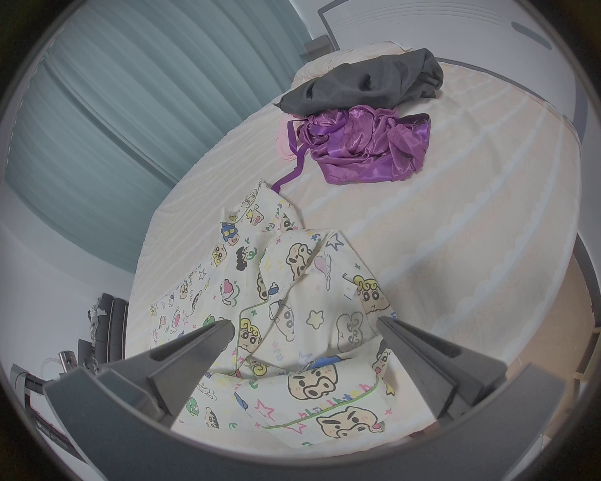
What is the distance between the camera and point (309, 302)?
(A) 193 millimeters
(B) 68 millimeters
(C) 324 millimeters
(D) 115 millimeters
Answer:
A
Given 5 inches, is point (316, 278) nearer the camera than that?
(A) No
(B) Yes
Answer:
A
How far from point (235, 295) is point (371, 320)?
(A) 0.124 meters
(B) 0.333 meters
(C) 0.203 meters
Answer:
C
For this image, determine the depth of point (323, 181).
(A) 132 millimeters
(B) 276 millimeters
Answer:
B
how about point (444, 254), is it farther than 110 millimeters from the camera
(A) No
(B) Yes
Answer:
B
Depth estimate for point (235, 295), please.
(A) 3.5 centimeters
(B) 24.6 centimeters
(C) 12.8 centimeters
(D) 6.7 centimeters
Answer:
B
